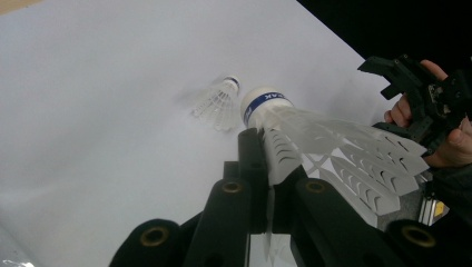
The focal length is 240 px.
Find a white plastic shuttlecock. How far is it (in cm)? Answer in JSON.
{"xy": [217, 108], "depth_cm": 33.8}
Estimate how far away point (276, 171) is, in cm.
8.3
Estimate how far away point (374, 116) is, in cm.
43.9
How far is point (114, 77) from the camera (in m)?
0.304
